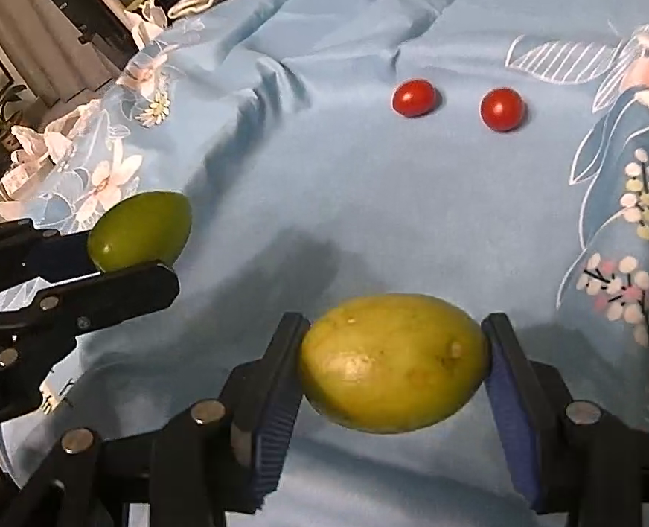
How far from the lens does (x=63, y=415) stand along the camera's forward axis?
0.756ft

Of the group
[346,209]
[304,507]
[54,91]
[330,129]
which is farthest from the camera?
[54,91]

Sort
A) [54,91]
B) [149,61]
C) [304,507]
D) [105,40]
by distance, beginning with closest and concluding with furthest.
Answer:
[304,507] → [149,61] → [105,40] → [54,91]

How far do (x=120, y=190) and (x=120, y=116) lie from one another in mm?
108

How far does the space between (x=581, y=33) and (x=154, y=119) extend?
415 mm

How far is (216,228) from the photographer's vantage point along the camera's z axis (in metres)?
0.307

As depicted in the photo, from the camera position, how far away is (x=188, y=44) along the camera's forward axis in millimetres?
502

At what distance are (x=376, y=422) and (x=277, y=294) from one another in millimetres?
164

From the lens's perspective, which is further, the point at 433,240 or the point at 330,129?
the point at 330,129

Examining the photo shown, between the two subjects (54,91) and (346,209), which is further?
(54,91)

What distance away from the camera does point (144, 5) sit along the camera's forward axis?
0.692m

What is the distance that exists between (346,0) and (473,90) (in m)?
0.251

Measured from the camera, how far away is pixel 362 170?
28.8 centimetres

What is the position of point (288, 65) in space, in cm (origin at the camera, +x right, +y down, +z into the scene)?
(-3.4, -16.2, 35.4)

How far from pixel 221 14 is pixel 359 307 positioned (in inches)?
23.26

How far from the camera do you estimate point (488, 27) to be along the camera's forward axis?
0.312 meters

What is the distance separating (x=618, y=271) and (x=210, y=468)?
0.160 metres

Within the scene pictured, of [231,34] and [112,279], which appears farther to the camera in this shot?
[231,34]

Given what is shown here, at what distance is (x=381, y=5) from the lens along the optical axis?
35.3cm

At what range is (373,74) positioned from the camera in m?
0.319

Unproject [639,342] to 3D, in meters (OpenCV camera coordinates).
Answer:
(0.110, 0.032, 0.133)

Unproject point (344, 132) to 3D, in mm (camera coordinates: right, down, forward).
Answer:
(13, -93, 316)

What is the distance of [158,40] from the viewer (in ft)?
1.925
